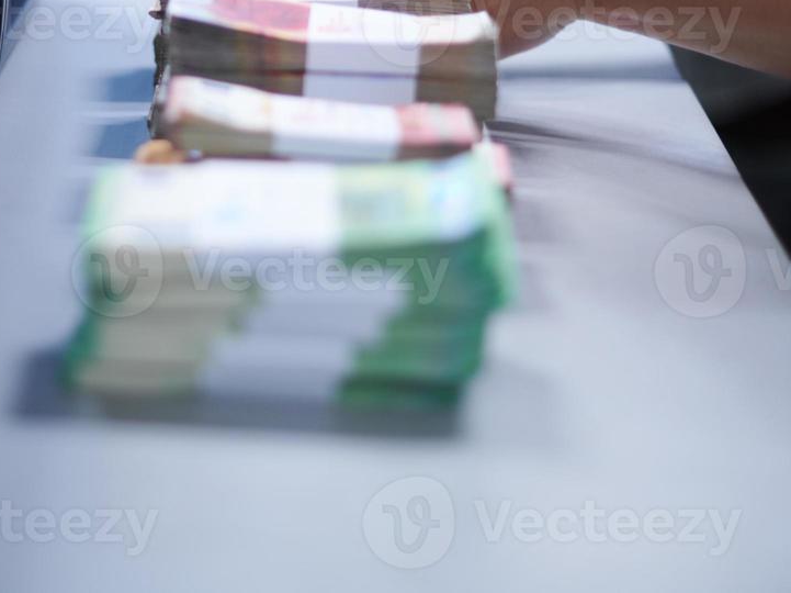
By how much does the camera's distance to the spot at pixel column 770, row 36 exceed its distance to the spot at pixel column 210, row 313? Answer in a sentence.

From the camera, the spot at pixel column 770, row 36 is more distant than the spot at pixel column 210, row 313 by 15.9 cm.

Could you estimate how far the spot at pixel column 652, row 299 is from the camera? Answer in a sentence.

As far as I can tell, the spot at pixel column 652, row 299 is 73.7 cm from the camera.

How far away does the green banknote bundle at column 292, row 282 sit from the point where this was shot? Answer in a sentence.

The camera sees the green banknote bundle at column 292, row 282 at a depth of 68.8 cm.

